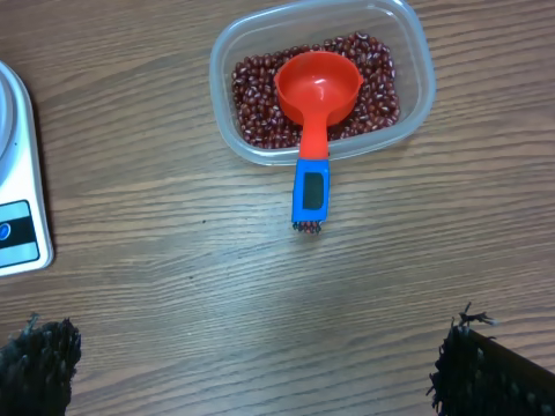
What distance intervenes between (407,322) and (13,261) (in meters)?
0.349

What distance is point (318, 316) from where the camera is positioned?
12.82 inches

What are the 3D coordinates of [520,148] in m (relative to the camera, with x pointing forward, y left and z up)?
(0.335, -0.213, 0.052)

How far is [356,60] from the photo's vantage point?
314 millimetres

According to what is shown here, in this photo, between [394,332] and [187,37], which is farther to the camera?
[187,37]

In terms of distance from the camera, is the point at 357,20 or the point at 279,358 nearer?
the point at 357,20

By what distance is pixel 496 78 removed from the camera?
1.126ft

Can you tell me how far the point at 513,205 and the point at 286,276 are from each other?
20.6 cm

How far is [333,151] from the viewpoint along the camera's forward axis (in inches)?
10.56

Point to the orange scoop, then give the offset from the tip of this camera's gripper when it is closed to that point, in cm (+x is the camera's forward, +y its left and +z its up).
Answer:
[318,86], offset (22.3, -3.8, 13.8)

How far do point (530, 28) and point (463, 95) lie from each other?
0.089 metres

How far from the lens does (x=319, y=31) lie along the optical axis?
30.4 centimetres

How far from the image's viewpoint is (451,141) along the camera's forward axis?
338 millimetres

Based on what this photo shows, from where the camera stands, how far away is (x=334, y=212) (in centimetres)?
33.5

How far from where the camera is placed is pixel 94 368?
1.070ft

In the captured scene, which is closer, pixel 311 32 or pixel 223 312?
pixel 311 32

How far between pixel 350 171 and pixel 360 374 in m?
0.175

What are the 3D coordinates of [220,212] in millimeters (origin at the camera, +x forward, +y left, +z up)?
(338, 52, -4)
